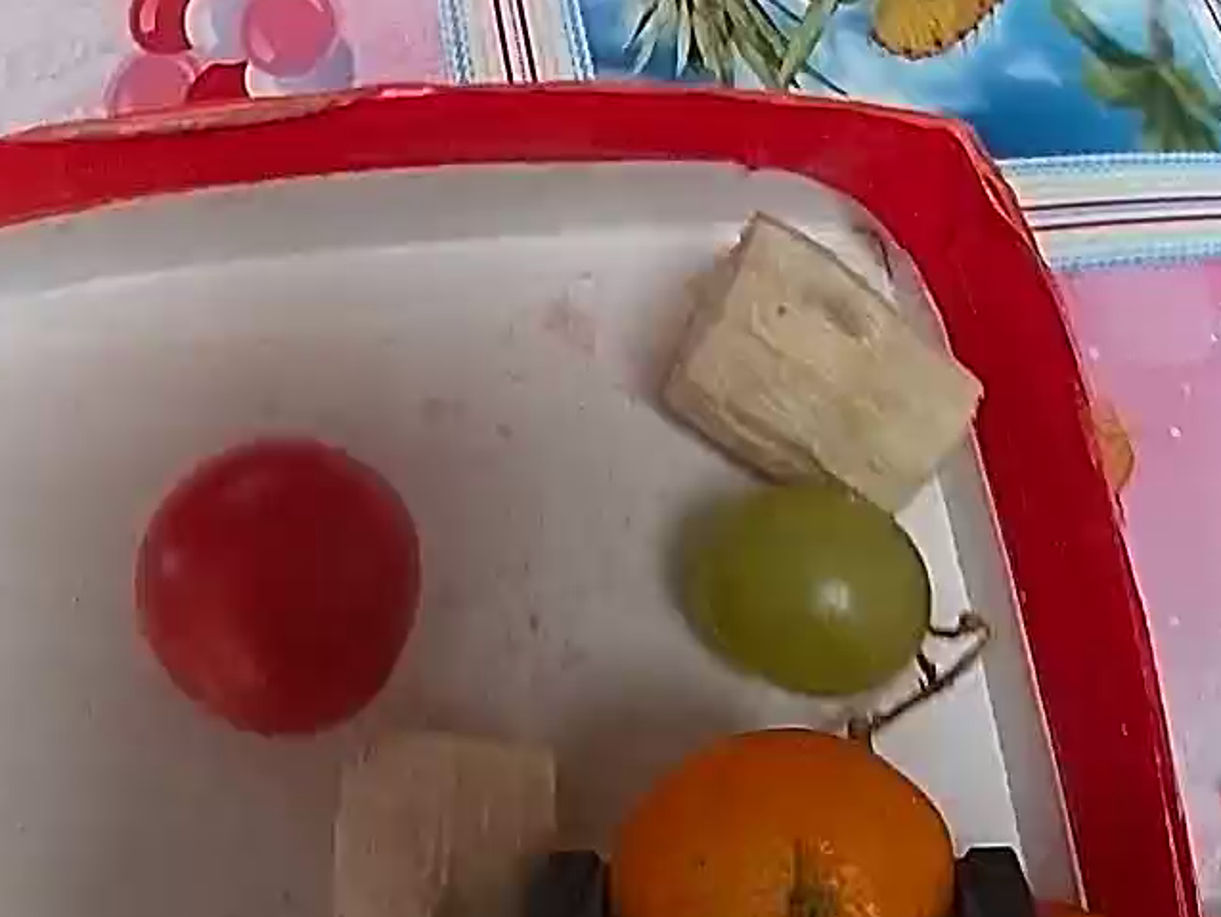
1. The larger pale chunk is the goal: which vertical direction on screen gets the red fruit at (x=276, y=584) there?
up
2. Would a person carrying the larger pale chunk over to the pale cube at (x=437, y=860) have to move it toward the right or the left side of the photo?
left
3. For the green fruit at (x=810, y=584) to end up at the red fruit at (x=276, y=584), does it shift right or left?
left
4. To place the green fruit at (x=810, y=584) at the larger pale chunk, would a person move it down or up in the picture?
up
5. If the robot picked up the pale cube at (x=437, y=860) and carried it over to the larger pale chunk, would it move up or down in the image?
up
